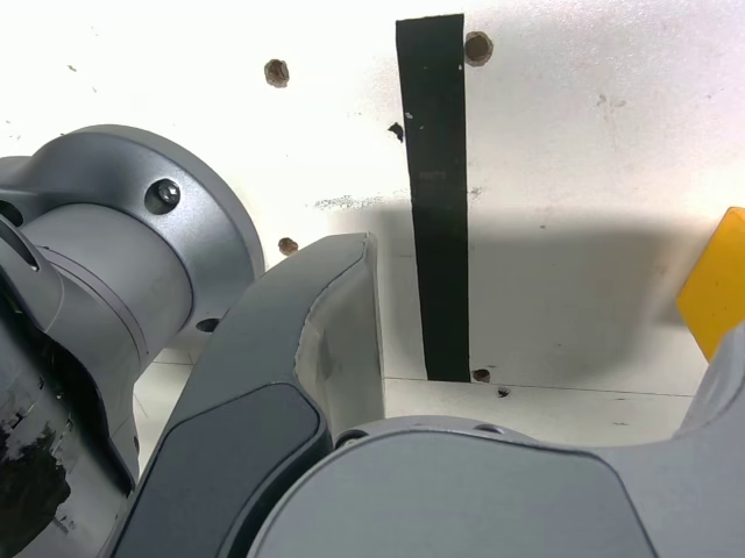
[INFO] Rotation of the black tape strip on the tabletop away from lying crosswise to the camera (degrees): 83 degrees
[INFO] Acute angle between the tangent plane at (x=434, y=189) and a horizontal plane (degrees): 0 degrees
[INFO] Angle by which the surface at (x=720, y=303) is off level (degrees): 89 degrees
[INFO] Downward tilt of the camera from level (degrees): 54 degrees
